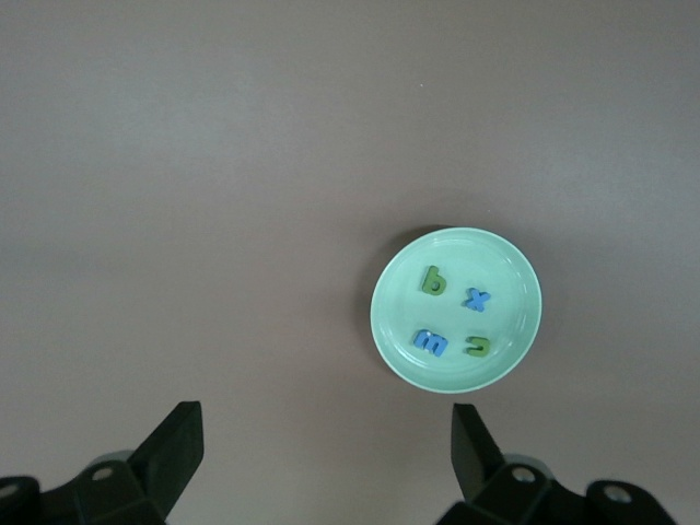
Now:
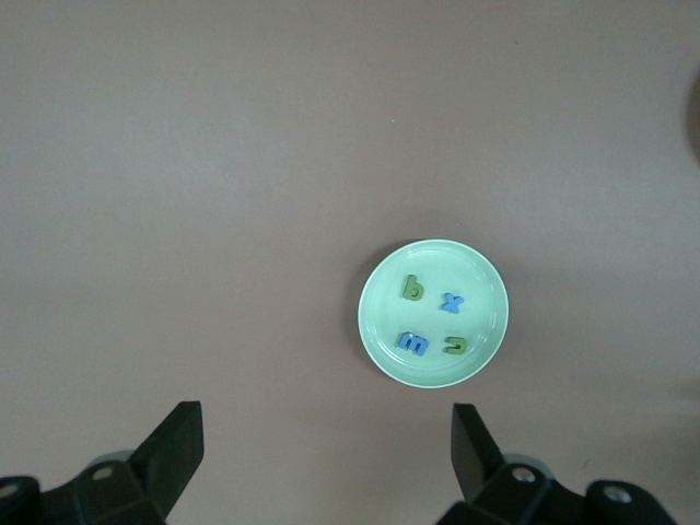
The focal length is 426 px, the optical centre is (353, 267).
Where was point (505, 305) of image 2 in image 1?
[538, 304]
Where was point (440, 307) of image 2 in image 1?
[463, 304]
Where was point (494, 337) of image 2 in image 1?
[522, 341]
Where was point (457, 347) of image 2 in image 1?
[480, 348]
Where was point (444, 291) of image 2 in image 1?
[469, 286]
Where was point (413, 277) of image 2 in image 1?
[435, 268]
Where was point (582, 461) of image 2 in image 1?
[606, 474]
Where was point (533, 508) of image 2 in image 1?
on the gripper
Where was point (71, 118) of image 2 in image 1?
[44, 68]
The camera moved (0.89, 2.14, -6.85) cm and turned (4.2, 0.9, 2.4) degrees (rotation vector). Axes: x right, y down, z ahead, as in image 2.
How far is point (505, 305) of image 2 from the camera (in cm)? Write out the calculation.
Same point in image 1: (538, 304)
Lens distortion: small
With the camera's turn undone = (538, 304) rotated by (-4.2, -0.9, -2.4) degrees = (534, 328)
Shift in x = 534 - 505 = 29 px
Pixels from centre = 534 - 353 = 181 px
Depth = (focal length * move right - pixels from centre * move ahead) / shift = (426 * 0.89 - 181 * (-6.85)) / 29 = (379.14 - (-1239.85)) / 29 = 1618.99 / 29 = 55.8 cm
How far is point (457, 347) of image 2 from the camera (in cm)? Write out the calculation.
Same point in image 1: (480, 348)
Lens distortion: small
With the camera's turn undone = (480, 348) rotated by (-4.2, -0.9, -2.4) degrees = (479, 375)
Shift in y = 375 - 347 = 28 px
Pixels from centre = 375 - 267 = 108 px
Depth = (focal length * move down - pixels from centre * move ahead) / shift = (426 * 2.14 - 108 * (-6.85)) / 28 = (911.64 - (-739.8)) / 28 = 1651.44 / 28 = 59.0 cm
